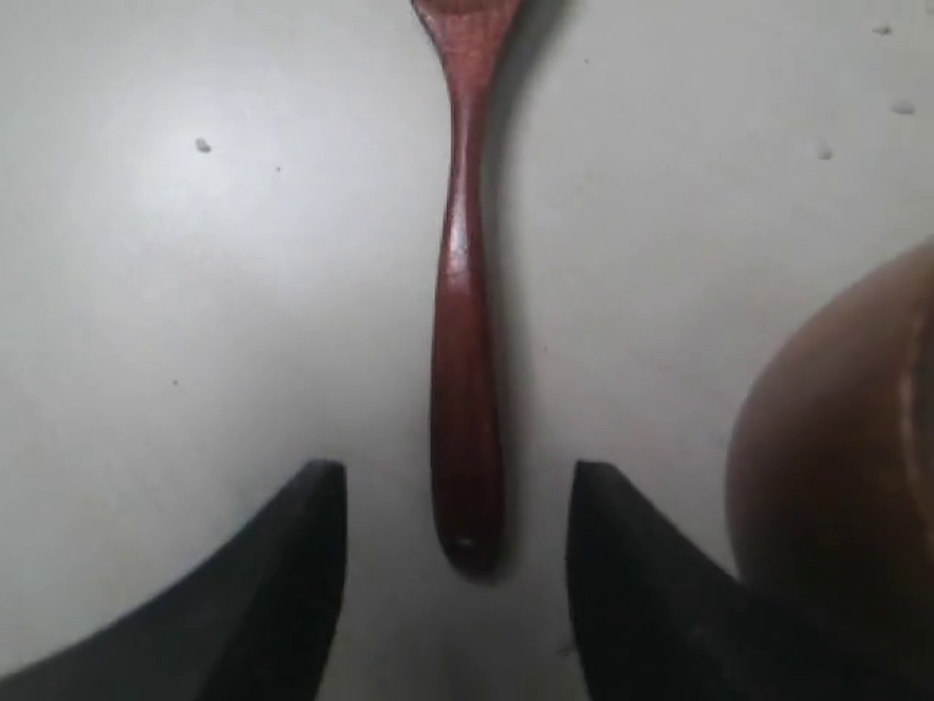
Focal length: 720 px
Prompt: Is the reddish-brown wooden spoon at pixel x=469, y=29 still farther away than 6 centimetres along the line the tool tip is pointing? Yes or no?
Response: Yes.

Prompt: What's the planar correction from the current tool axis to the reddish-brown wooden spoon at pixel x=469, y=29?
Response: Right by 0.2 centimetres, up by 7.7 centimetres.

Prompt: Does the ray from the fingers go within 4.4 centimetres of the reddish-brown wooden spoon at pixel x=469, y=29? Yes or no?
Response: No.

